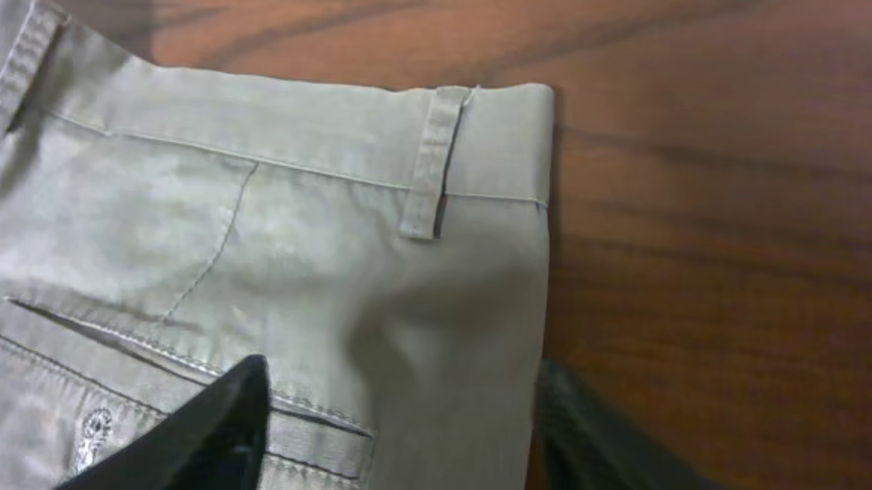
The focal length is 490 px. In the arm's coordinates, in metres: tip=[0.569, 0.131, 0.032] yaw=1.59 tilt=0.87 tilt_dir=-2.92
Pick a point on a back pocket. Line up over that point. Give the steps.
Back pocket: at (154, 348)
Where the gripper would land: (436, 406)
Gap right in the image ≈ -0.091 m
Gap up in the image ≈ 0.017 m
Image right, in the arm's axes = (cos(yaw), sin(yaw)) = (cos(1.59), sin(1.59)) = (-0.019, 1.000)
Image up, in the arm's axes = (-sin(yaw), cos(yaw)) = (-1.000, -0.019)
Move = gap right × image right + gap up × image up = -0.091 × (-0.019, 1.000) + 0.017 × (-1.000, -0.019) = (-0.015, -0.091) m
New position = tip + move = (0.569, 0.131) + (-0.015, -0.091) = (0.554, 0.040) m
Length of the move = √((-0.015)² + (-0.091)²) = 0.092 m
Lined up before moving (within 0.02 m)? 0.092 ≥ 0.02, so no
